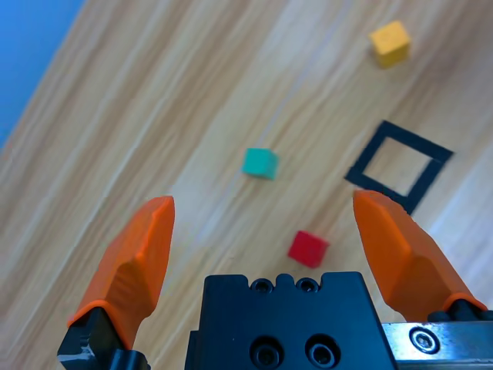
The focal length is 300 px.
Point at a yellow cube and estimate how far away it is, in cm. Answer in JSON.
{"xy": [390, 40], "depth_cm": 41.4}
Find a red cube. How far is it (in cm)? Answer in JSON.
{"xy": [309, 248], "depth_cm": 40.7}
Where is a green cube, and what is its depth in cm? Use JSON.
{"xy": [260, 161], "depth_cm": 46.4}
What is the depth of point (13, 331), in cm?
70.6
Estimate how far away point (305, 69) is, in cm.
50.5
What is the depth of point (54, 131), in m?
0.78
